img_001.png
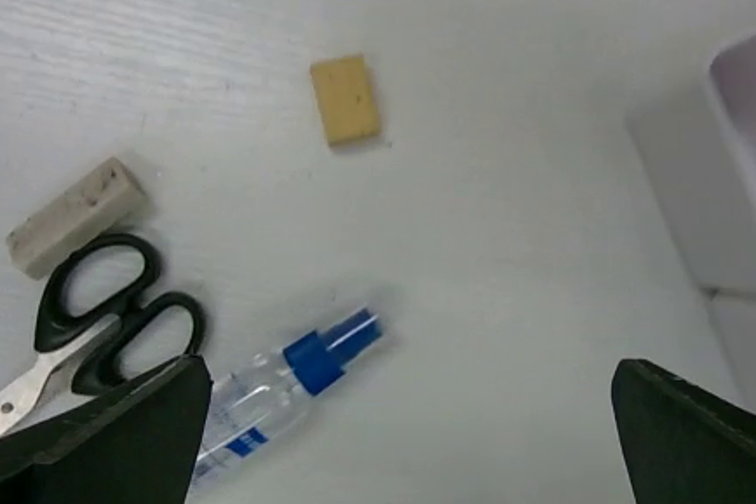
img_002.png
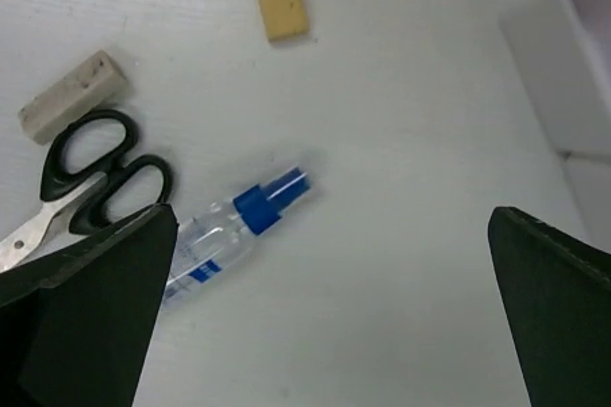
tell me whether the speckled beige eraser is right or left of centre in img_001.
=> left
